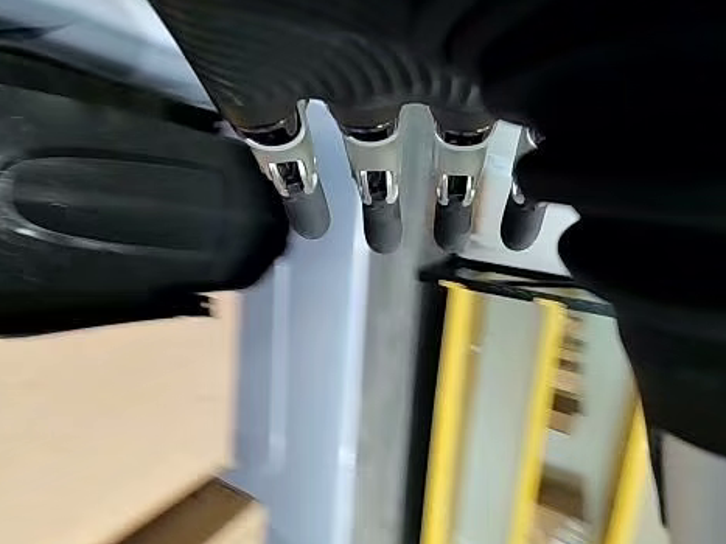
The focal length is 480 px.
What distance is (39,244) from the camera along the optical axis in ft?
0.839

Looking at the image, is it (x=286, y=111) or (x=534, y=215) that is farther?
(x=534, y=215)

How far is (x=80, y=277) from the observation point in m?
0.277

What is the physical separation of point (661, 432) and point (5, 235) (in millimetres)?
273

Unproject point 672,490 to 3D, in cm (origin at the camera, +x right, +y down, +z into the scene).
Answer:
(4.2, 3.0, 6.1)

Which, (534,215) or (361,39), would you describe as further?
(534,215)

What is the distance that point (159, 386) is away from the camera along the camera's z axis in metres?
0.361

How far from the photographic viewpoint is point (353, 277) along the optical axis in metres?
0.440

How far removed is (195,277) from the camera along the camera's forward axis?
0.349 metres

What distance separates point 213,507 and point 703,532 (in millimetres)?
426

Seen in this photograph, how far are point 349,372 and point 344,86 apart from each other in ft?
1.282

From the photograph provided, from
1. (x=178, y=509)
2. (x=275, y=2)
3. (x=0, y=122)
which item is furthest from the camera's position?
(x=178, y=509)

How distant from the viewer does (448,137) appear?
0.144 meters

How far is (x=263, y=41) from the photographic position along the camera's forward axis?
0.079 m

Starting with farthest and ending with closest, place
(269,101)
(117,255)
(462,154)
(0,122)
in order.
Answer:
(117,255) > (0,122) > (462,154) > (269,101)

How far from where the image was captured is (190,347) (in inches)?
15.14

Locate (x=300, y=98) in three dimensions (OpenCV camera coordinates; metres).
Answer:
(-0.011, -0.031, 0.096)

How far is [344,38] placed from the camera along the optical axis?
7.4cm

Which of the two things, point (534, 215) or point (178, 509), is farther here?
point (178, 509)

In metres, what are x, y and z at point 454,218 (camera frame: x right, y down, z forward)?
(0.034, -0.019, 0.178)

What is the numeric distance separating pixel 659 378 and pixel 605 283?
0.045 feet

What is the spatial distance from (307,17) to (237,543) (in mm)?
447

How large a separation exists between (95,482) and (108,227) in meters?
0.169
